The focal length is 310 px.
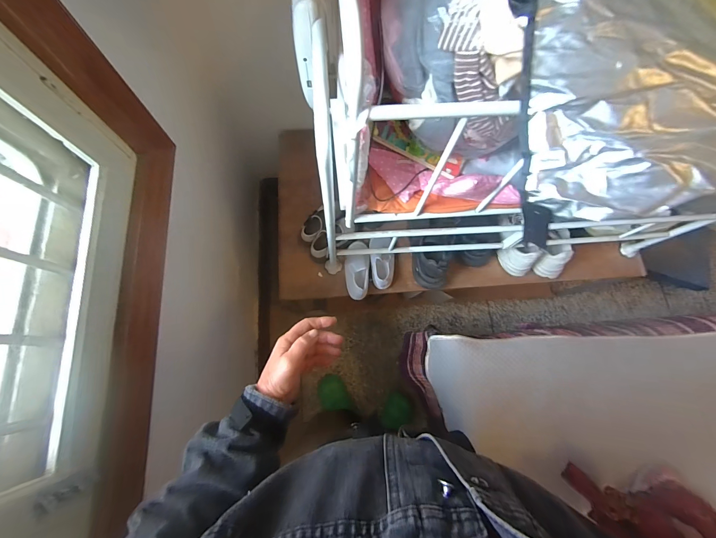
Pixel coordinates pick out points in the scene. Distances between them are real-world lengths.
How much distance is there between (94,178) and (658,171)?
2.176 feet

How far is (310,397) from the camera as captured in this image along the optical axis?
1.365 meters

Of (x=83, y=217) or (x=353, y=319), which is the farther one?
(x=353, y=319)

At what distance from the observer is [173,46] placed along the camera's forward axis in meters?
0.862

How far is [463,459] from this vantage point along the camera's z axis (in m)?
0.257

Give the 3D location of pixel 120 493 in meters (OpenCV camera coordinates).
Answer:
(-0.344, 0.325, 0.445)

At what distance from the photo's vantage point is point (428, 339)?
90.7 cm

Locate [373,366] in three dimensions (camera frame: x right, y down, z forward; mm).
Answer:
(68, 436, 1371)

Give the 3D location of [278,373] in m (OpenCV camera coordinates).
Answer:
(-0.102, 0.135, 0.395)

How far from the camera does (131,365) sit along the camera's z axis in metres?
0.479

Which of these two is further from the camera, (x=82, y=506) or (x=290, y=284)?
(x=290, y=284)

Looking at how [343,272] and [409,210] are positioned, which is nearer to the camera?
[409,210]

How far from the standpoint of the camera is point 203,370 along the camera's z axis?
3.091 ft

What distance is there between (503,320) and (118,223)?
1498 millimetres

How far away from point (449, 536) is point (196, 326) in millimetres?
920

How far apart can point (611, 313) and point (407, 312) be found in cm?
99.7

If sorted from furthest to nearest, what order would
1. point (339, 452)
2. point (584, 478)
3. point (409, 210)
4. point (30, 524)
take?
point (584, 478) > point (409, 210) > point (30, 524) > point (339, 452)

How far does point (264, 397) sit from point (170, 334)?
0.609 m

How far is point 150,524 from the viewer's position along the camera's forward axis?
0.286 meters

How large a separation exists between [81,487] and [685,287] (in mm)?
2382

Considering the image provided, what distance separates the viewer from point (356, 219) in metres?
0.621

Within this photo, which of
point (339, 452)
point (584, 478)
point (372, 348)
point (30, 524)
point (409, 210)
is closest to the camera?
point (339, 452)

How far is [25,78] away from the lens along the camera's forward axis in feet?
1.190
